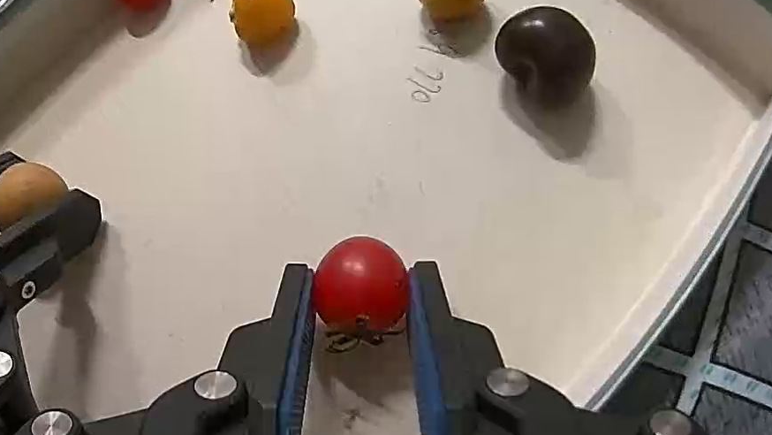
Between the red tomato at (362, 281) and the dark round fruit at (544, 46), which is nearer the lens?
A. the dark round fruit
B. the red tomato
B
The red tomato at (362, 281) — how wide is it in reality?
2.1 centimetres.
